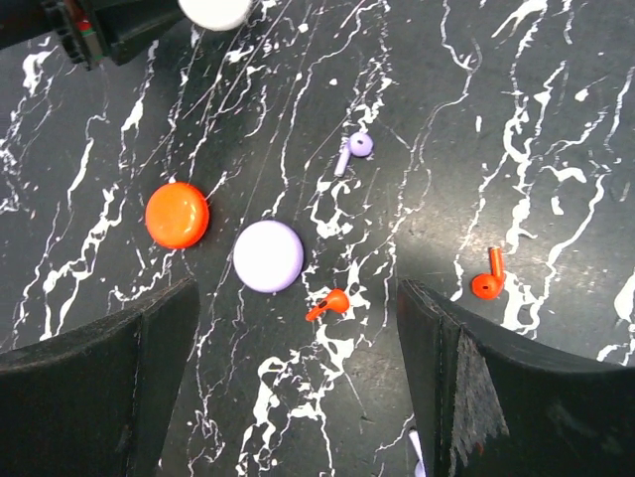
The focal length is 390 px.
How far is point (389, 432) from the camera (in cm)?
25.5
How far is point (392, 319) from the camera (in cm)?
25.8
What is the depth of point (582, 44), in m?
0.23
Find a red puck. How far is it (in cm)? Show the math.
Position in the image: (178, 215)
Opposite edges: (177, 182), (177, 248)
Size in the image = 248 - 182 = 66 px
Actual size ≈ 4.9 cm
Depth = focal length × actual size / size in the image = 390 × 4.9 / 66 = 29.0 cm
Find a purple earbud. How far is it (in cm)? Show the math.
Position in the image: (352, 151)
Opposite edges: (337, 163), (369, 138)
Size in the image = √((369 - 337)² + (163 - 138)²) = 41 px
Actual size ≈ 2.7 cm
Depth = focal length × actual size / size in the image = 390 × 2.7 / 41 = 25.7 cm
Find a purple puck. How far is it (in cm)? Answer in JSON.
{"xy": [268, 256], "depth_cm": 26.0}
